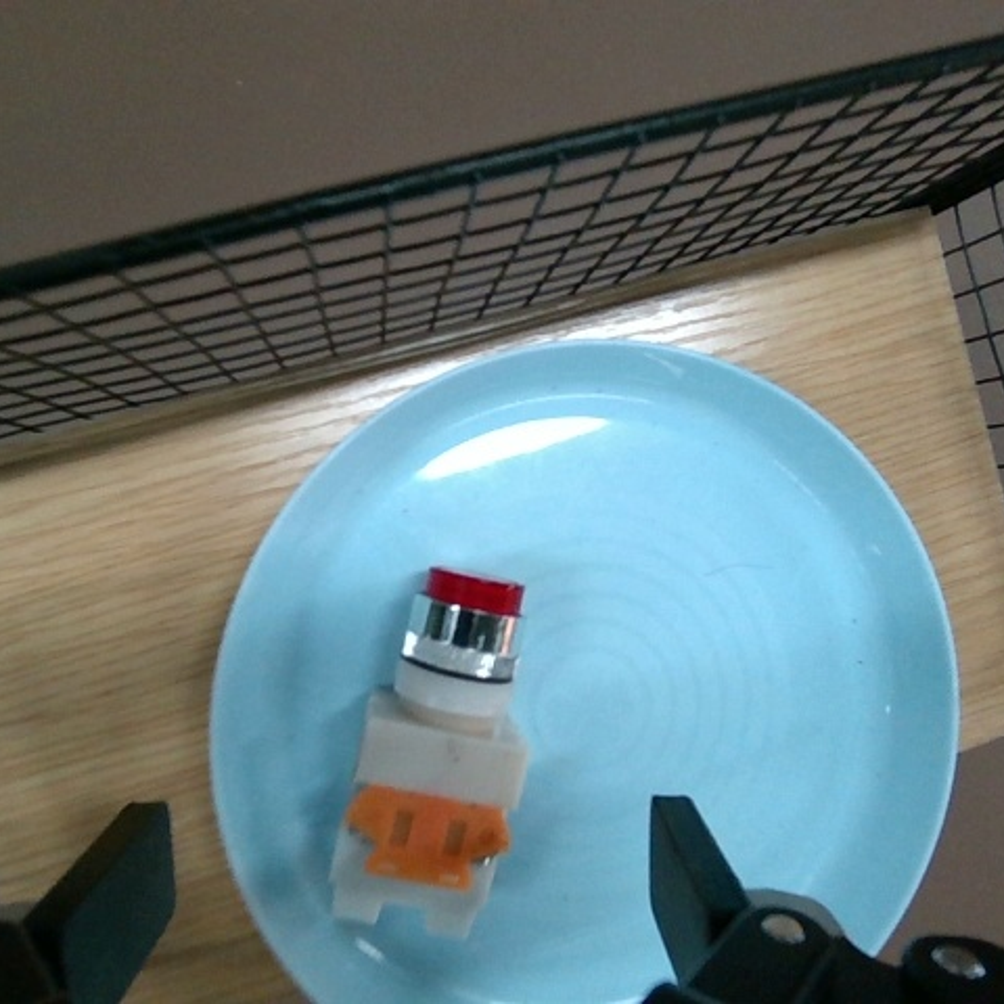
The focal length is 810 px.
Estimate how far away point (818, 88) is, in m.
0.124
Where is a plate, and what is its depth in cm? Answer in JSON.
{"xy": [735, 628], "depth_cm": 22.4}
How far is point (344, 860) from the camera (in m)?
0.188
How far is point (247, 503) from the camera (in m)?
0.207
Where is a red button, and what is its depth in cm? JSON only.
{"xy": [440, 751], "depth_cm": 18.8}
